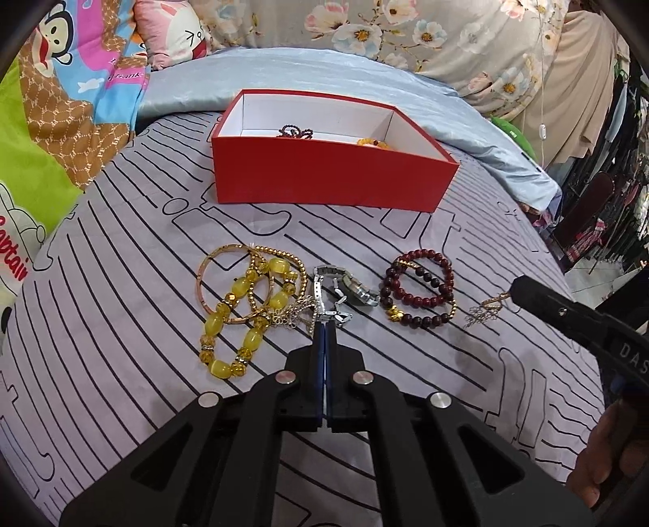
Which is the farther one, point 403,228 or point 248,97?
point 248,97

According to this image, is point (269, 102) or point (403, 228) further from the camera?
point (269, 102)

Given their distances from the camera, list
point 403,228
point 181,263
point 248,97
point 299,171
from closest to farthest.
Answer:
point 181,263 < point 299,171 < point 403,228 < point 248,97

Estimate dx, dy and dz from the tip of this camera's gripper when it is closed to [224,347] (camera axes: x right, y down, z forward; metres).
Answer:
(-0.061, 0.017, 0.008)

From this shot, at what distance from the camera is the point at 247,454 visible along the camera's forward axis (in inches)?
1.72

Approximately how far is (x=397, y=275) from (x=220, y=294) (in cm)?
13.2

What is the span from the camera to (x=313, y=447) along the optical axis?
0.358 ft

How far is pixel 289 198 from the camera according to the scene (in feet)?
0.717

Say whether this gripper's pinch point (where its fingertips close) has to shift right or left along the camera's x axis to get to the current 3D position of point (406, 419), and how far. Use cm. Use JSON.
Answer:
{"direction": "right", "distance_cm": 2.3}

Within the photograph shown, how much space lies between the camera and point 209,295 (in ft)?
0.512

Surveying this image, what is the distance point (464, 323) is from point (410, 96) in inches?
27.44

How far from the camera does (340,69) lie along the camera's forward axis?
2.211 feet

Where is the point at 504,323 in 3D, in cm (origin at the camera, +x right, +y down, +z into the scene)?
(16.8, 5.6, 18.4)

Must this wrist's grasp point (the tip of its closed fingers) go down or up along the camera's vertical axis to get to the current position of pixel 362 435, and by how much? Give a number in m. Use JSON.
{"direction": "down", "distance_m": 0.063}

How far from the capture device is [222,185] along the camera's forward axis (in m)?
0.195

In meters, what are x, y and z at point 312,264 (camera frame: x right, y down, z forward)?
(-0.009, 0.001, 0.188)

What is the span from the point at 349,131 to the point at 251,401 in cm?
37.5

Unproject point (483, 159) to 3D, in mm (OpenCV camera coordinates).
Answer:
(379, -249, 471)

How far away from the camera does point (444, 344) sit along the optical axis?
0.539 feet

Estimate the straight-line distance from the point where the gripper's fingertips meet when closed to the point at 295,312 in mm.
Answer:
36

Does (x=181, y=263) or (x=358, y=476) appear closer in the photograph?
(x=358, y=476)

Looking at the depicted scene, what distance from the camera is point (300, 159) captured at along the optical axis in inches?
7.36

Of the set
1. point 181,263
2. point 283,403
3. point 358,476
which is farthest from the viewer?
point 181,263

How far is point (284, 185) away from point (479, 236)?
0.226 metres

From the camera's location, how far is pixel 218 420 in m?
0.056

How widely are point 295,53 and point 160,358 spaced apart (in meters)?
1.118

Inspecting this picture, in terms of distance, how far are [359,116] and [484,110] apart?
3.774ft
